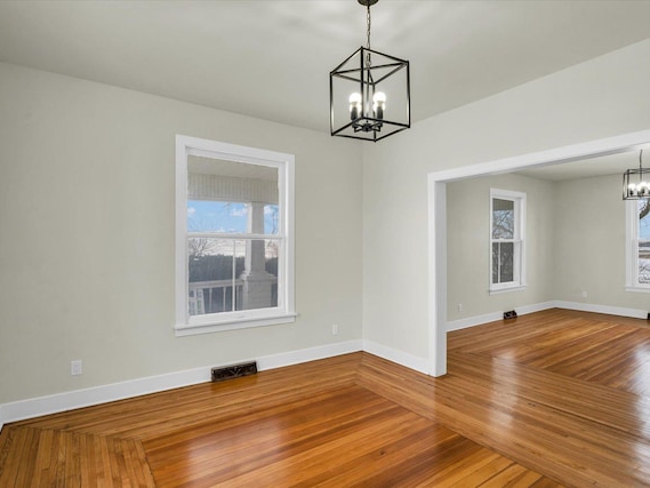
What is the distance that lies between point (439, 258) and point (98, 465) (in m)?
3.39

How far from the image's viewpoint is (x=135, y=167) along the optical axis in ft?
11.4

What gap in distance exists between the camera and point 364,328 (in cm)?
498

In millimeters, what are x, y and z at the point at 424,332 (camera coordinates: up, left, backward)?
(-978, -1103, -4166)

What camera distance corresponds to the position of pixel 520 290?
23.9 ft

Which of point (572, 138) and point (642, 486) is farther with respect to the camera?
point (572, 138)

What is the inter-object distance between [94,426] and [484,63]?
4109 mm

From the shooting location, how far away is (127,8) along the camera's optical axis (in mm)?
2268

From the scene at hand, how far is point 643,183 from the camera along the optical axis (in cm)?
607

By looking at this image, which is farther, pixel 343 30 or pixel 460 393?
pixel 460 393

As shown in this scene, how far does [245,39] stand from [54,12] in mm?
1149

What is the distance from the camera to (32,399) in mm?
3008

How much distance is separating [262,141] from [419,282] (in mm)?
2376

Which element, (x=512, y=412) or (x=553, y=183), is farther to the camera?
(x=553, y=183)

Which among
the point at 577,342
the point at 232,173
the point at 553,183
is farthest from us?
the point at 553,183

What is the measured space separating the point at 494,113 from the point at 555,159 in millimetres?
744

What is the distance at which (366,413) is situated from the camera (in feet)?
10.3

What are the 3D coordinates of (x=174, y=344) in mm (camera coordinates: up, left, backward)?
(-981, 1471, -3654)

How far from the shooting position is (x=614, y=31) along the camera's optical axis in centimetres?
245

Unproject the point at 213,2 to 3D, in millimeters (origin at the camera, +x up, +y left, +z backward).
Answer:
(1417, 658, -2204)

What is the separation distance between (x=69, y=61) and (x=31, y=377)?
252 centimetres

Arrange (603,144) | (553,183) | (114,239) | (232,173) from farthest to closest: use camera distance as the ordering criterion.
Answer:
(553,183)
(232,173)
(114,239)
(603,144)

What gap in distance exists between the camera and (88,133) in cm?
325
